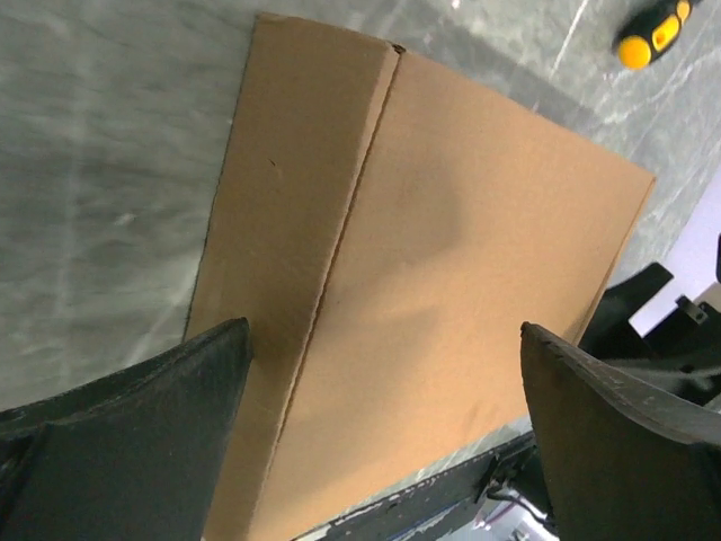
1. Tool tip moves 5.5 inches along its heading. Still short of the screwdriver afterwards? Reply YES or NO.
YES.
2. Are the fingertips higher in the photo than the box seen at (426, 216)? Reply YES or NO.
NO.
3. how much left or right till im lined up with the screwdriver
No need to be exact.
6 inches to the right.
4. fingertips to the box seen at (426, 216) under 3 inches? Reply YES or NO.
YES.
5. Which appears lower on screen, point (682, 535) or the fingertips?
Point (682, 535).
